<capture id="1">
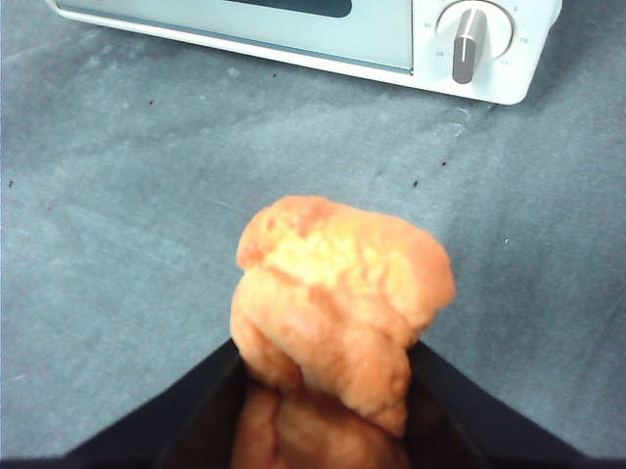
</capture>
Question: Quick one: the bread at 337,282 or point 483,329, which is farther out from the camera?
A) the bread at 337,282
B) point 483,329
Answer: B

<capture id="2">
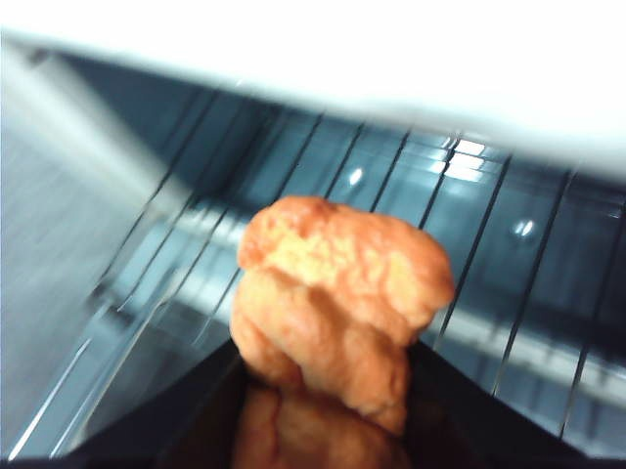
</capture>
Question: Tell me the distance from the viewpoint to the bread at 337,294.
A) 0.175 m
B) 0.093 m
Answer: B

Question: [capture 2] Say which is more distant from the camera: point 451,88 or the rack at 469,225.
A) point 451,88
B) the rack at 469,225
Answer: B

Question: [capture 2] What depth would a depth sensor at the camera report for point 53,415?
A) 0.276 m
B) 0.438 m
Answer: A

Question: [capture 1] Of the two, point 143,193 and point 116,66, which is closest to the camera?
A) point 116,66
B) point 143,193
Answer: B

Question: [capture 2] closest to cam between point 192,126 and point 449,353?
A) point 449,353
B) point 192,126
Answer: A

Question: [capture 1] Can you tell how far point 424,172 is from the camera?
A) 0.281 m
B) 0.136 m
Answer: A

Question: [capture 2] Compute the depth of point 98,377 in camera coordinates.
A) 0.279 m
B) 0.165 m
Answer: A

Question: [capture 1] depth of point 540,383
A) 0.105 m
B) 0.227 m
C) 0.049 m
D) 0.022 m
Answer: B

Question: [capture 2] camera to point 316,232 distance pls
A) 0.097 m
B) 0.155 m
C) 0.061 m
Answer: A

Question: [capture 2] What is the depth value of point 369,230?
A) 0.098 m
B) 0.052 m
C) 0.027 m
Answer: A

